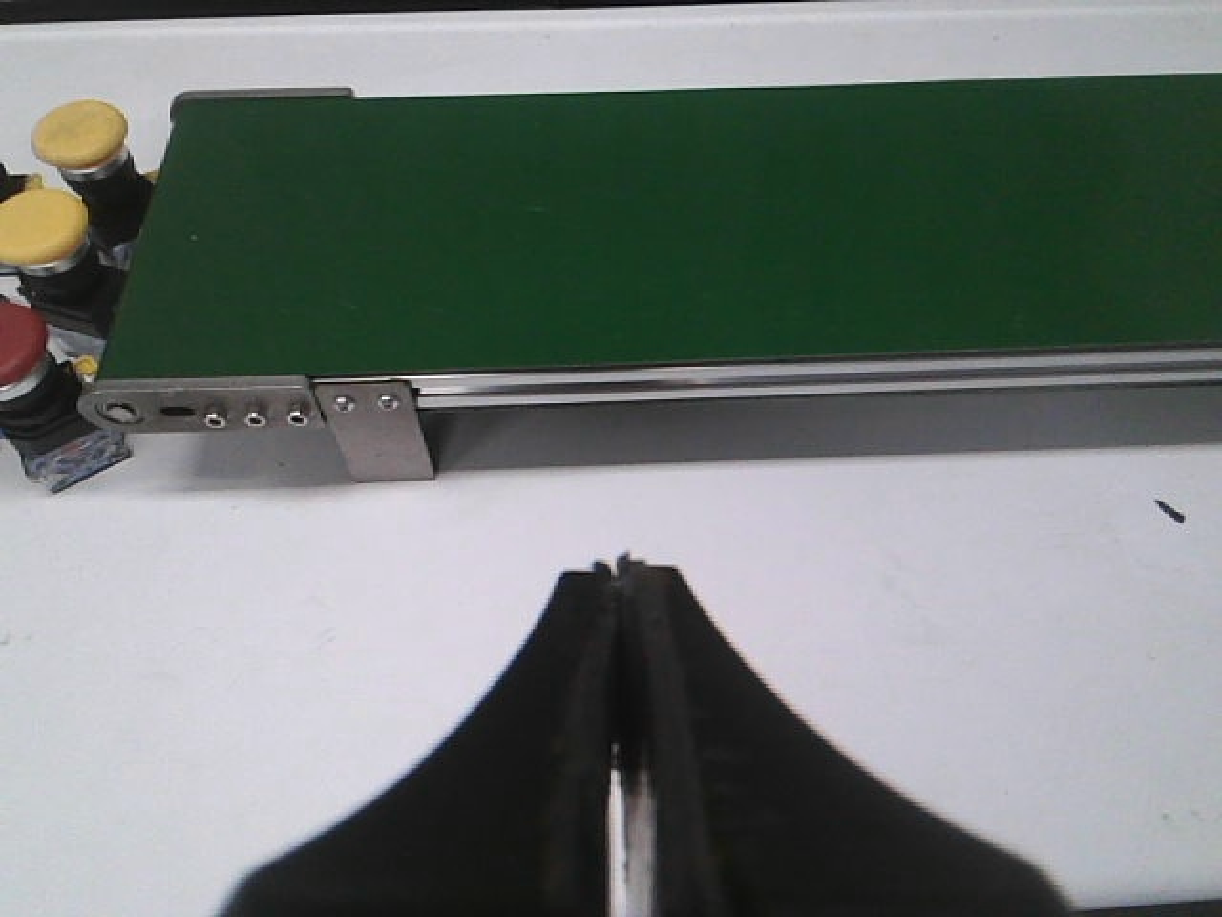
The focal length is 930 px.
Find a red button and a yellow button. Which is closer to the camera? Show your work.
Red button: pixel (23, 329), depth ≈ 33.3 cm
Yellow button: pixel (79, 134), depth ≈ 38.9 cm
Compare the depths: 33.3 < 38.9
Answer: red button
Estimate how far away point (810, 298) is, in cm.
35.1
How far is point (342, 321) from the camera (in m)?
0.344
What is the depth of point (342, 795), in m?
0.322
